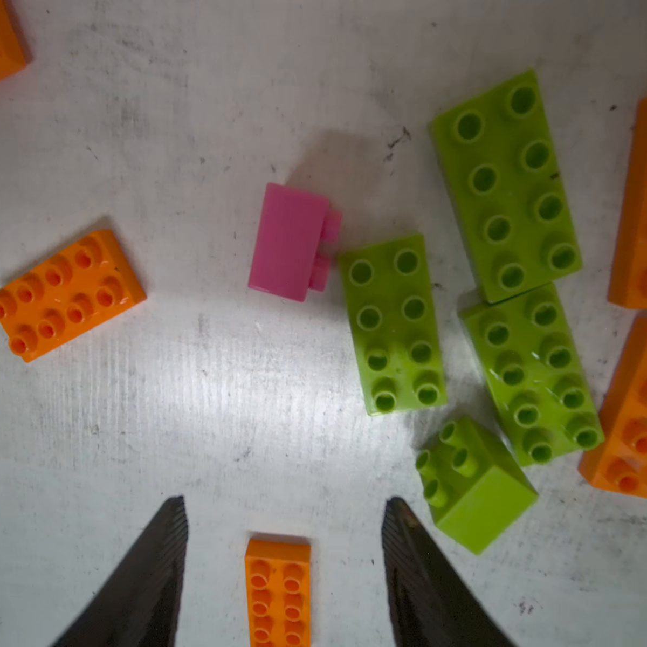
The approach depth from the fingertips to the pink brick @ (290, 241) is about 52 millimetres.
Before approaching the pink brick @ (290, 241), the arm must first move 1 millimetre right and 56 millimetres up.
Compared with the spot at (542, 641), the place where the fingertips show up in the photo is higher.
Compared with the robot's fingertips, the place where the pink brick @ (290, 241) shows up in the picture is higher.
